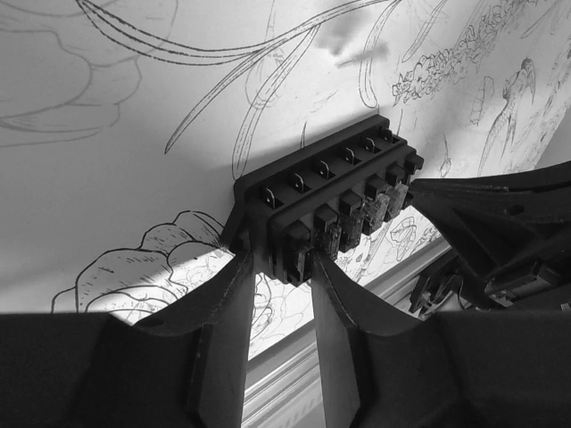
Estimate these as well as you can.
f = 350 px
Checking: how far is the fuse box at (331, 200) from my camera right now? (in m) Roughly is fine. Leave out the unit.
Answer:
0.15
